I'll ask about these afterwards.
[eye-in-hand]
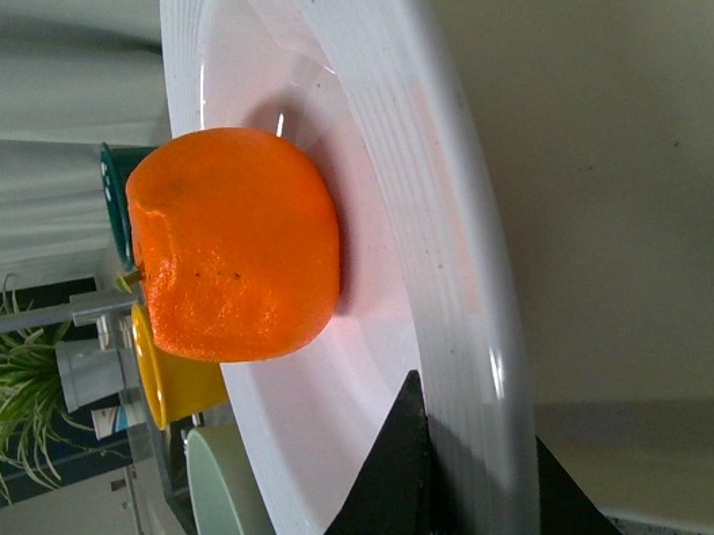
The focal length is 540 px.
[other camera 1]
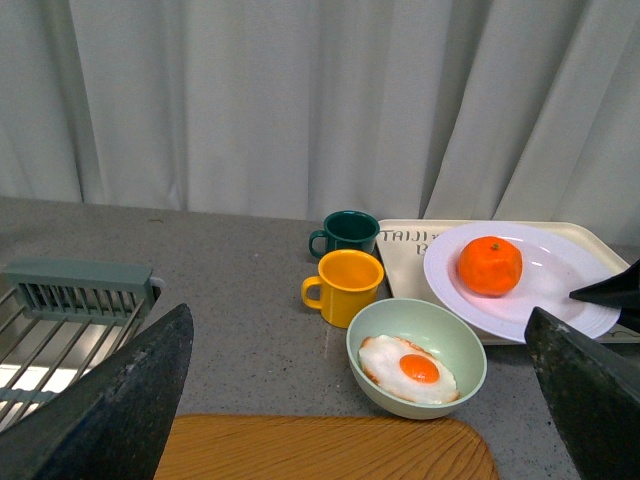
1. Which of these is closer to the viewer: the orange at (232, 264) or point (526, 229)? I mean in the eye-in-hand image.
point (526, 229)
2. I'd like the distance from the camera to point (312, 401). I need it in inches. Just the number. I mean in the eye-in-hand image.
7.7
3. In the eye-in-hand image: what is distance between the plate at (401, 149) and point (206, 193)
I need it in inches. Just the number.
3.3
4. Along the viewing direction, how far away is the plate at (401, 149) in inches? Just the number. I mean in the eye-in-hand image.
2.7
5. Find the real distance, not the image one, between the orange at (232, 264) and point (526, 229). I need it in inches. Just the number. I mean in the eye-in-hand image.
2.8
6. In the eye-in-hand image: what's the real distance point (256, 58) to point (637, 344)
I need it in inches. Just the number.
5.4
